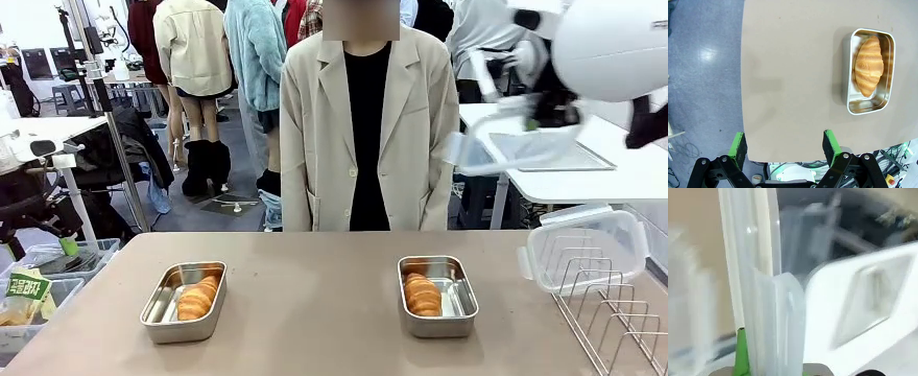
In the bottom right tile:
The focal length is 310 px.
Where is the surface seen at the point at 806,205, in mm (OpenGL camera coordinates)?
(85, 452, -1833)

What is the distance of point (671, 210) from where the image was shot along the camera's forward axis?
43.5 cm

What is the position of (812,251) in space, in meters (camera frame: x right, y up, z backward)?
(0.129, 0.195, -2.014)

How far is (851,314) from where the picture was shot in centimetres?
101.8

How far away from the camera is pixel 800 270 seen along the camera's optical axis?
201.2 cm

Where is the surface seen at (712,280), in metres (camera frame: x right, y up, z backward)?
(-0.142, 0.003, -0.544)

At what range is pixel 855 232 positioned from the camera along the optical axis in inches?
89.68

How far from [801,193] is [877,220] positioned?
0.91 m

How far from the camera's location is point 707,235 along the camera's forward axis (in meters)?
0.50

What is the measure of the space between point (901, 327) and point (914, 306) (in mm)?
121

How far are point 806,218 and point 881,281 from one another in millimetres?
888

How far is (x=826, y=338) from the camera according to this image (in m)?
0.98

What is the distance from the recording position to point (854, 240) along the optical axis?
226.8 cm

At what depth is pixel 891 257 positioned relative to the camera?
106.0cm

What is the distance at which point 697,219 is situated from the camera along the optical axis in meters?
0.47
